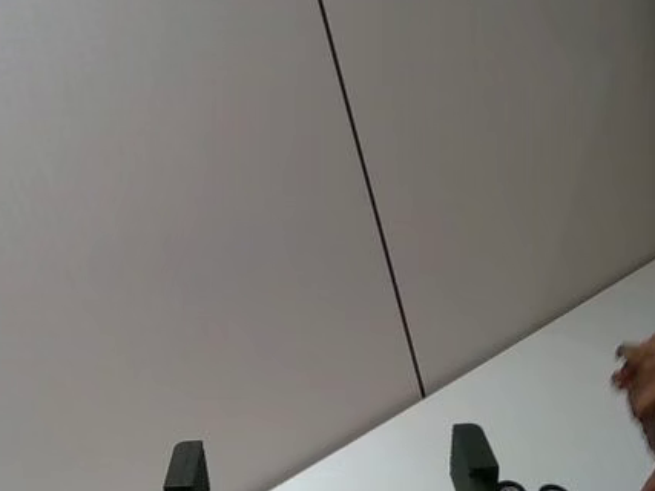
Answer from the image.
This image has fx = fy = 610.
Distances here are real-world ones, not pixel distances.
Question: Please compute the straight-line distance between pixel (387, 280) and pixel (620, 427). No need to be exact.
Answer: 226 mm

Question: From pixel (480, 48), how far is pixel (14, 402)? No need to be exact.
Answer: 500 mm

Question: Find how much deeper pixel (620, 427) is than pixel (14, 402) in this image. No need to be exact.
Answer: 69 mm

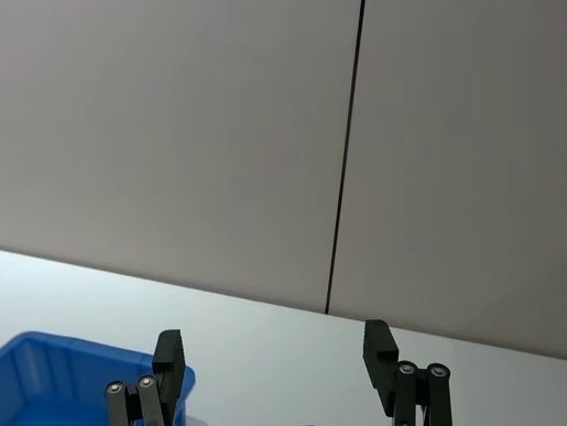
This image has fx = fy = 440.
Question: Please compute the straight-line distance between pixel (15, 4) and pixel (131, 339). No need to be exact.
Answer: 429 mm

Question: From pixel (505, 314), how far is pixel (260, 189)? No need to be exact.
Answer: 324 mm

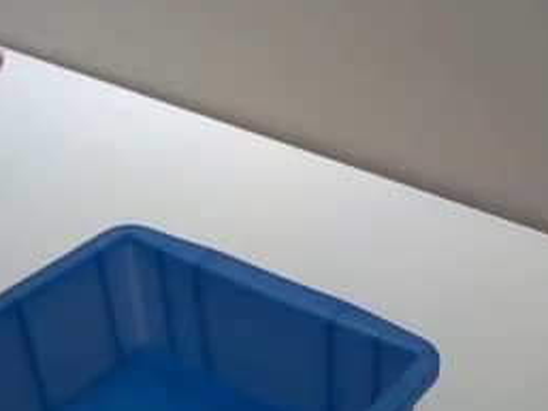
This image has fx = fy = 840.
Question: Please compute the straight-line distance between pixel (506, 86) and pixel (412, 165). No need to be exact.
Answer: 94 mm

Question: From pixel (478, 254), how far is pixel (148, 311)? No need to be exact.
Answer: 207 mm

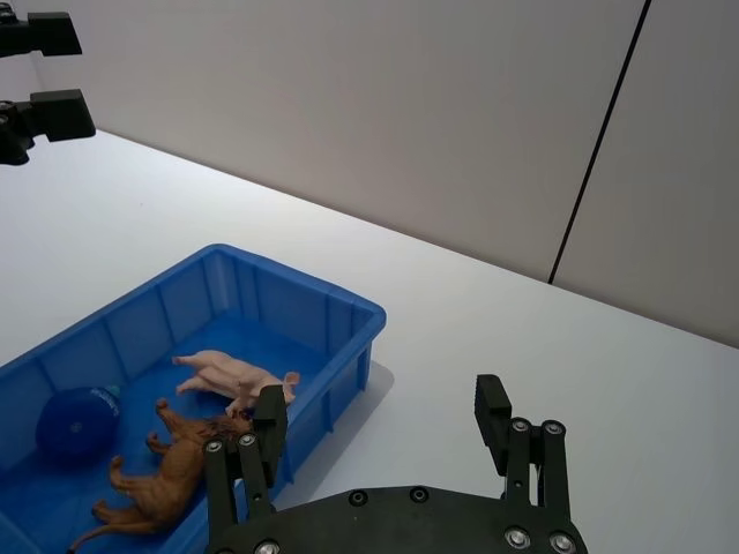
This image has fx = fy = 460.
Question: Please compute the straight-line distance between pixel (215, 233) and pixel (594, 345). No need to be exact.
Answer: 432 mm

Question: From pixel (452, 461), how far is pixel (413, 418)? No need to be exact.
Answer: 43 mm

